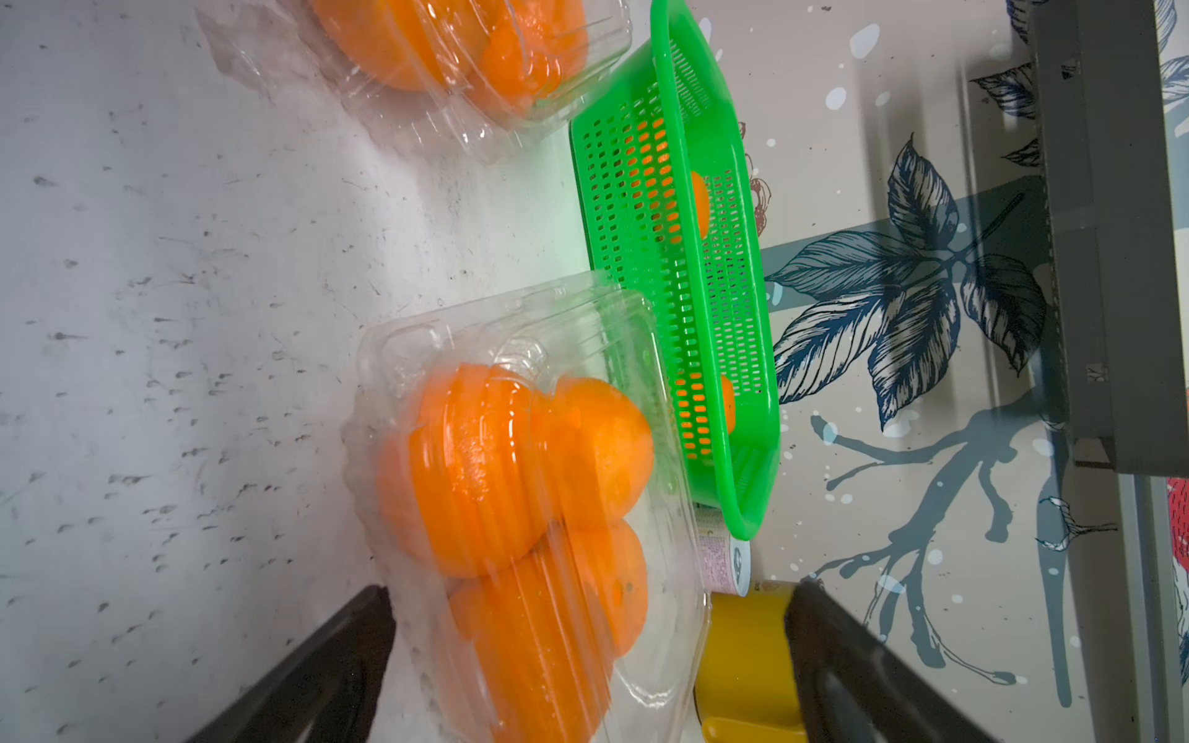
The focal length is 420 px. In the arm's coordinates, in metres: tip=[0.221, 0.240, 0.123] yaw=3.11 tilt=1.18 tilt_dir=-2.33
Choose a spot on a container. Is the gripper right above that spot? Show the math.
Container: at (448, 514)
Spot straight below the gripper: (330, 564)
Offset right in the picture: about 0.008 m
Offset up in the picture: about 0.017 m
Picture right, in the arm's axes = (cos(yaw), sin(yaw)) = (cos(3.11), sin(3.11)) = (-1.000, 0.032)
Picture up, in the arm's axes = (-sin(yaw), cos(yaw)) = (-0.032, -1.000)
Move = offset right * picture right + offset up * picture up = 0.008 * (-1.000, 0.032) + 0.017 * (-0.032, -1.000) = (-0.009, -0.017) m
Target = tip + move = (0.221, 0.240) + (-0.009, -0.017) = (0.212, 0.223) m
Length of the move = sqrt((-0.009)^2 + (-0.017)^2) = 0.019 m
Lined up (within 0.02 m)? 0.019 < 0.02, so yes
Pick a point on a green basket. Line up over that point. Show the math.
Green basket: at (662, 125)
Spot straight below the gripper: (330, 564)
Offset right in the picture: about 0.119 m
Offset up in the picture: about 0.245 m
Picture right, in the arm's axes = (cos(yaw), sin(yaw)) = (cos(3.11), sin(3.11)) = (-1.000, 0.032)
Picture up, in the arm's axes = (-sin(yaw), cos(yaw)) = (-0.032, -1.000)
Move = offset right * picture right + offset up * picture up = 0.119 * (-1.000, 0.032) + 0.245 * (-0.032, -1.000) = (-0.127, -0.241) m
Target = tip + move = (0.221, 0.240) + (-0.127, -0.241) = (0.094, -0.001) m
Length of the move = sqrt((-0.127)^2 + (-0.241)^2) = 0.272 m
Lined up before the move (within 0.02 m)? 0.272 >= 0.02, so no
